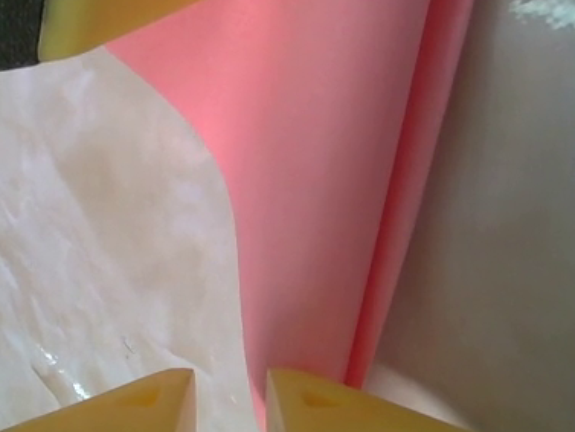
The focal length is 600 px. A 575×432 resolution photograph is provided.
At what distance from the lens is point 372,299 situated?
0.100 metres

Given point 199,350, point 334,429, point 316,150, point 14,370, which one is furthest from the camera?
point 14,370

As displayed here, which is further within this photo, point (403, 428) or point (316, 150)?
point (316, 150)

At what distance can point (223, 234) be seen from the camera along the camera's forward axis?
0.408 ft

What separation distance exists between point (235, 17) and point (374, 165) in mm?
37

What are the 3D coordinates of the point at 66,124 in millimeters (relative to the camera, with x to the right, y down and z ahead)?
(-59, -24, 154)

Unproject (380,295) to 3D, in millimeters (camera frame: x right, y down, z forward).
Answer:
(15, 13, 99)

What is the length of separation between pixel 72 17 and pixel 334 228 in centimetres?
5.2

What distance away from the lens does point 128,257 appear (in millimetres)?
148

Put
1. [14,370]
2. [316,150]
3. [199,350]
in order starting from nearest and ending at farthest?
[316,150], [199,350], [14,370]

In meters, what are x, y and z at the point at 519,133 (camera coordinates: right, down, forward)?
(0.031, -0.011, 0.083)

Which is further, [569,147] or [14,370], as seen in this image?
[14,370]

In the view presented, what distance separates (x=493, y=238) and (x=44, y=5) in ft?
0.219

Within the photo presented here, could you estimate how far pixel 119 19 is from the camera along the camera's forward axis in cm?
7.1

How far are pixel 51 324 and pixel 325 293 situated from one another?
0.116m

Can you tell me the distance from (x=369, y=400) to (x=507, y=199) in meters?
0.033

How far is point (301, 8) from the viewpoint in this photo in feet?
0.295

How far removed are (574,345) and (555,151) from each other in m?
0.026

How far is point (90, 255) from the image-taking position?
15.9 centimetres

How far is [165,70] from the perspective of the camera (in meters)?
0.123

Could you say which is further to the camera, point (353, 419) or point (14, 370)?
point (14, 370)

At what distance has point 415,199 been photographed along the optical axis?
0.301 ft

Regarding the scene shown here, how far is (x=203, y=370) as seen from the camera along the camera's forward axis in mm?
138
